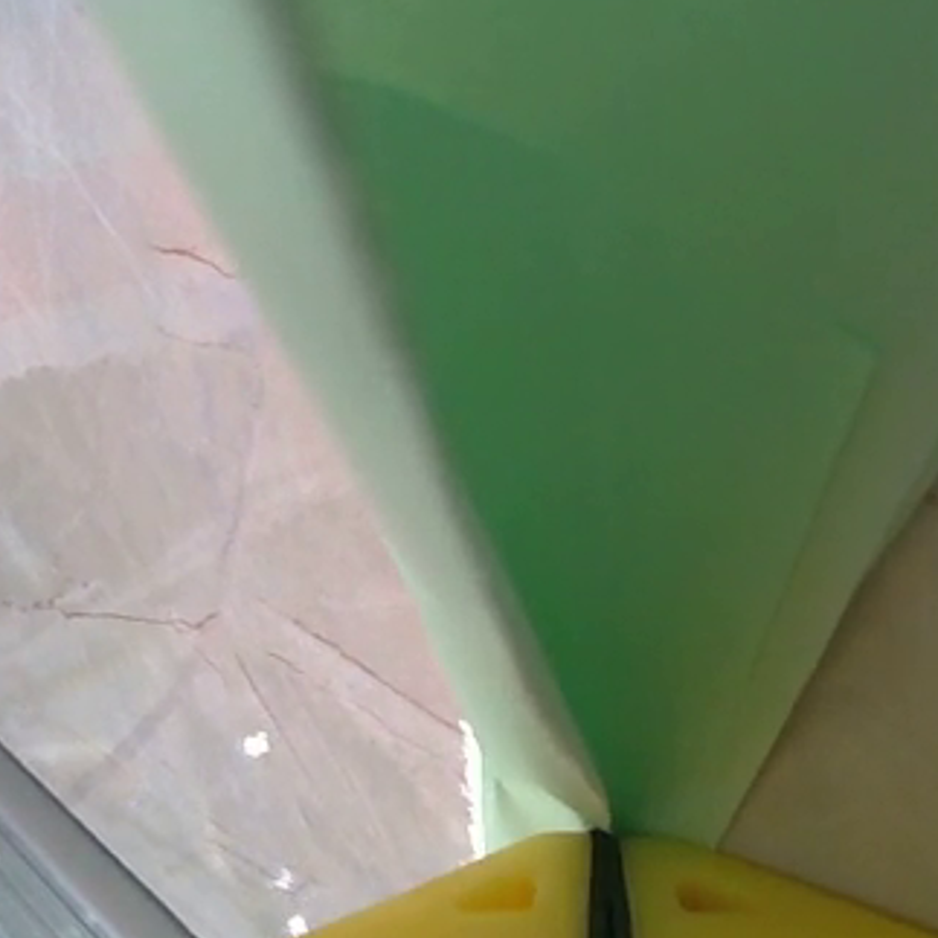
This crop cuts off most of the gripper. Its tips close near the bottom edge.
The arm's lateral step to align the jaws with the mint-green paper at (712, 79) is 0.005 m to the right.
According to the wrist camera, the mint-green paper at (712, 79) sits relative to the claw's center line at 0.064 m up.
